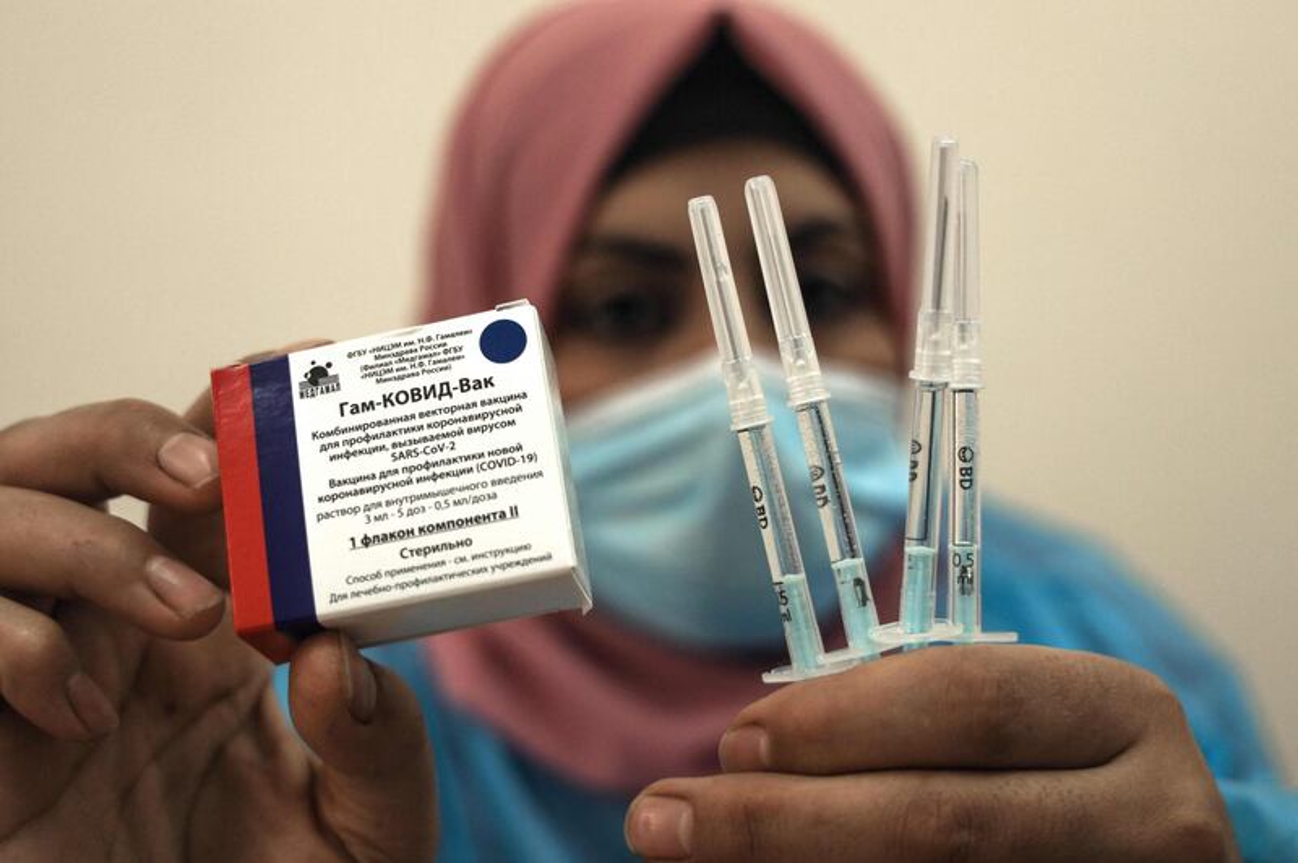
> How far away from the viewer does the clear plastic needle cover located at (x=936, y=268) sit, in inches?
approx. 9.2 inches
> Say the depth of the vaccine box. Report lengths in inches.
approx. 8.7 inches
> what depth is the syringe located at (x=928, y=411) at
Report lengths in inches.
approx. 9.4 inches
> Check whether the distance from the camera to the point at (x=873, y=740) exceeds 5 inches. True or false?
true
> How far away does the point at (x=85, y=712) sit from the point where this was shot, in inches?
approx. 10.0 inches
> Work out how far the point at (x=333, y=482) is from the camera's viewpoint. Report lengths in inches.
approx. 8.8 inches
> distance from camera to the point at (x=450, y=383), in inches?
approx. 8.9 inches
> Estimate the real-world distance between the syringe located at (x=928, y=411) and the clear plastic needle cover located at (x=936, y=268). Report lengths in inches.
approx. 1.0 inches
